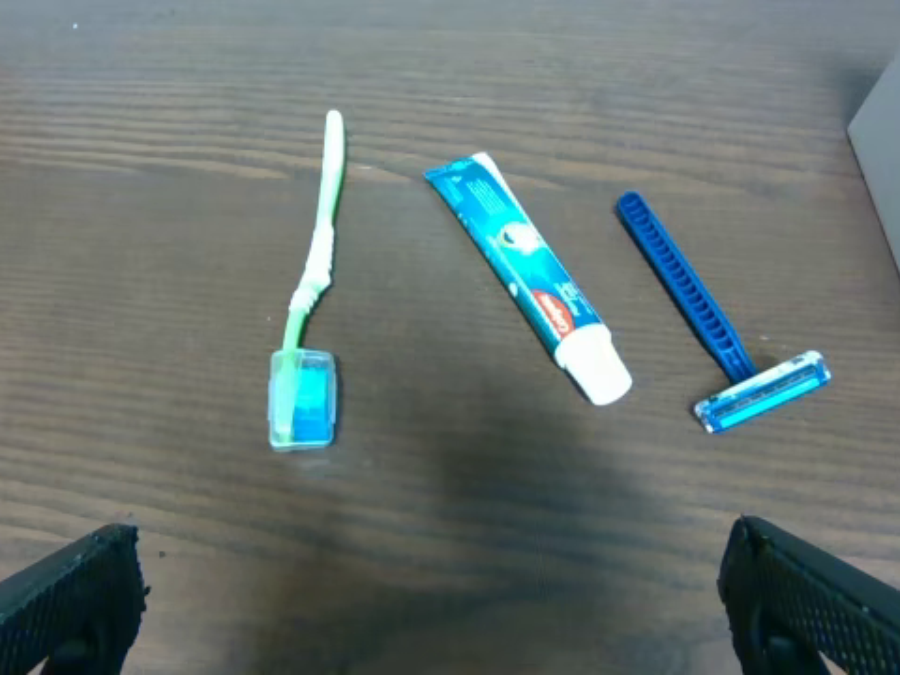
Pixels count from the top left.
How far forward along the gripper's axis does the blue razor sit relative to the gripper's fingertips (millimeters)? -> 114 millimetres
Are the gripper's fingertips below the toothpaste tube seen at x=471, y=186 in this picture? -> yes
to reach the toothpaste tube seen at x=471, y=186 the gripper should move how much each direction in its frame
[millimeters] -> 24 millimetres right, then 14 millimetres up, then 201 millimetres forward
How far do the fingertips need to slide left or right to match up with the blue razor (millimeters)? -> 124 millimetres right
